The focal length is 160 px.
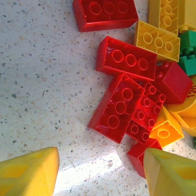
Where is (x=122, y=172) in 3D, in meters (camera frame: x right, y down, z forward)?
(0.027, 0.083, 0.177)

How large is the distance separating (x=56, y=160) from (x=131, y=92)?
0.338 feet

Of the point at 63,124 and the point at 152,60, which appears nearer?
the point at 63,124

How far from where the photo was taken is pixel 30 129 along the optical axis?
0.144 meters

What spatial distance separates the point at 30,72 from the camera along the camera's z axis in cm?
14.7

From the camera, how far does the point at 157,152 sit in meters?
0.081

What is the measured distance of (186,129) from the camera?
0.207 metres

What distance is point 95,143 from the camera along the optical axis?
6.57 inches

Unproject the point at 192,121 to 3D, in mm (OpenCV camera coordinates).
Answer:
(113, 28, 187)

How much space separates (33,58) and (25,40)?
0.018 metres

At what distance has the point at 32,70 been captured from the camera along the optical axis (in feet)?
0.486

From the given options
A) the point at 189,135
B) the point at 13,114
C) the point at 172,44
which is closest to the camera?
the point at 13,114

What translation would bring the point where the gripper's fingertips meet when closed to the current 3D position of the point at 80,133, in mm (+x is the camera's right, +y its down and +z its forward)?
(-19, 2, 69)

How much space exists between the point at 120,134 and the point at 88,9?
0.410 feet

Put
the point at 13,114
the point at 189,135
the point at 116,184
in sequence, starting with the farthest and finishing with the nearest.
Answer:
the point at 189,135 → the point at 116,184 → the point at 13,114

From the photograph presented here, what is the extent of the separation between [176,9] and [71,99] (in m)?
0.173

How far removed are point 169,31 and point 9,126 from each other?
0.674ft

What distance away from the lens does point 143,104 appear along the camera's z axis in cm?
16.8

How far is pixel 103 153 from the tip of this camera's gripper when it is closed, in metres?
0.081

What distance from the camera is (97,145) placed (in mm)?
168

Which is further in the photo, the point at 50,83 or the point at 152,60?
the point at 152,60

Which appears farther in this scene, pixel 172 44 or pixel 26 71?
pixel 172 44

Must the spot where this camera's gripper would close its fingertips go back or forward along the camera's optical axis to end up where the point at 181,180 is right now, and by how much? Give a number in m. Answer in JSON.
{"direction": "back", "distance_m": 0.035}

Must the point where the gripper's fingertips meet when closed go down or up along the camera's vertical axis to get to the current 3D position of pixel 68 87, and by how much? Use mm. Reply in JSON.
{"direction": "up", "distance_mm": 44}

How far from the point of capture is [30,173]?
0.062 meters

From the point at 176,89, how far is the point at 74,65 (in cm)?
11.4

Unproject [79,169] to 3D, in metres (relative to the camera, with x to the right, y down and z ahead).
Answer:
(-0.018, 0.072, 0.159)
